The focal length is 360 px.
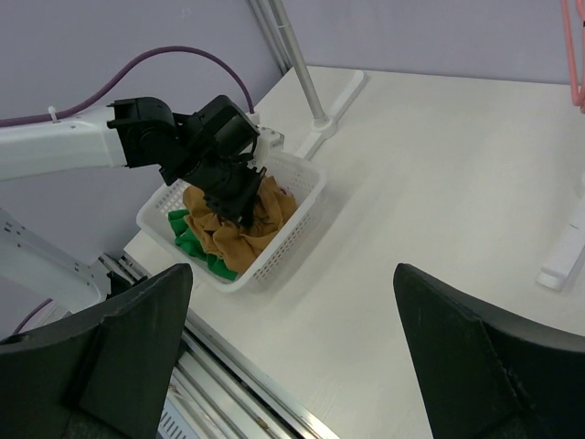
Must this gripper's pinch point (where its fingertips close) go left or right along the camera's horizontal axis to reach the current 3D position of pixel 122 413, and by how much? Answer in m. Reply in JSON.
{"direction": "left", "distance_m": 0.042}

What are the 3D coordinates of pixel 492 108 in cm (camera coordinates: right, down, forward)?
(37.2, -21.8, 67.3)

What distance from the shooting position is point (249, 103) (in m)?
0.971

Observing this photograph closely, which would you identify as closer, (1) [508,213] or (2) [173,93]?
(1) [508,213]

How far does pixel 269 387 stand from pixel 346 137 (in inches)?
20.57

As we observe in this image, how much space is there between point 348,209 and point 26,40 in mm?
660

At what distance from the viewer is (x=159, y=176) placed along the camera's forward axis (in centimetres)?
92.3

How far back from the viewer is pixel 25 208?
72.7 centimetres

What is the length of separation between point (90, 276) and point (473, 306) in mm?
572

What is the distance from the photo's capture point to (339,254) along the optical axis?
0.617m

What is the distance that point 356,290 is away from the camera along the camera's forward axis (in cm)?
56.7

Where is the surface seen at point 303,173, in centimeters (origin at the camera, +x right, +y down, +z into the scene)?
(1.4, -8.9, 63.5)

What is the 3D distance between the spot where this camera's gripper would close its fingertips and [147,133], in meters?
0.334

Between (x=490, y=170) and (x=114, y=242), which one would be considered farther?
(x=114, y=242)

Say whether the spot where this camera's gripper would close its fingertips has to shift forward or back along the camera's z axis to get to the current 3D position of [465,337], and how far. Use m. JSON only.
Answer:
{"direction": "back", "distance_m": 0.061}

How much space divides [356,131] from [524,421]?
29.91 inches

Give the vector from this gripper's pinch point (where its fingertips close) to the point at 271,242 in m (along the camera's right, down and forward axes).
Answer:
(-0.036, 0.010, 0.397)

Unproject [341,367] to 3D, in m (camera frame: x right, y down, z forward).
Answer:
(0.064, 0.204, 0.508)

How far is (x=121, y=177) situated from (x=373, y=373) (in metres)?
0.713

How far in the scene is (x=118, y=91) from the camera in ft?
2.565

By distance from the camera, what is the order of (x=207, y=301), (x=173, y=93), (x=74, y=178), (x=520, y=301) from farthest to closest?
(x=173, y=93)
(x=74, y=178)
(x=207, y=301)
(x=520, y=301)

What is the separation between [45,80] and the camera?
680 millimetres

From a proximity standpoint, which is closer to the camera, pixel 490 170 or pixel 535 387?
pixel 535 387

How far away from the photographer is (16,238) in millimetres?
449

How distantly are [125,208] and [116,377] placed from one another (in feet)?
2.915

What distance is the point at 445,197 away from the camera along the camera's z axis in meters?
0.601

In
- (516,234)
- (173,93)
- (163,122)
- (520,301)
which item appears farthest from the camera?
(173,93)
